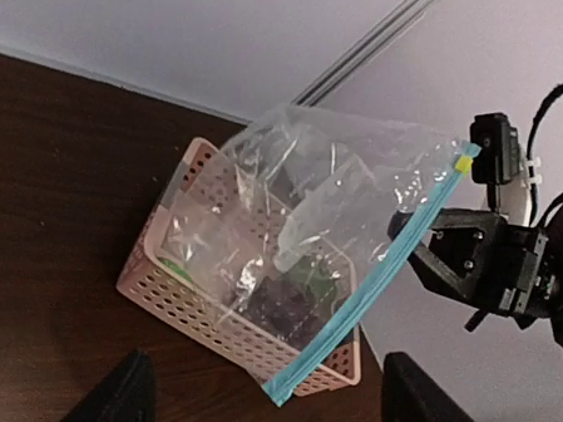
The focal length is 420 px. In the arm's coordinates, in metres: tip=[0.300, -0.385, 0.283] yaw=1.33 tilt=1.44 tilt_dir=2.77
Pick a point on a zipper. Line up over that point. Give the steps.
Zipper: at (379, 275)
Spot straight below the gripper: below the image
Error right in the image ~ 0.106 m
Error up in the image ~ 0.100 m
Image right, in the arm's axes = (cos(yaw), sin(yaw)) = (cos(1.33), sin(1.33)) = (0.238, 0.971)
Image up, in the arm's axes = (-sin(yaw), cos(yaw)) = (-0.971, 0.238)
Move = error right * image right + error up * image up = 0.106 * (0.238, 0.971) + 0.100 * (-0.971, 0.238) = (-0.072, 0.127) m
New position = tip + move = (0.300, -0.385) + (-0.072, 0.127) = (0.228, -0.258) m
Length of the move = sqrt((-0.072)**2 + 0.127**2) = 0.146 m
Lined up to begin with (within 0.02 m)? 0.146 >= 0.02, so no
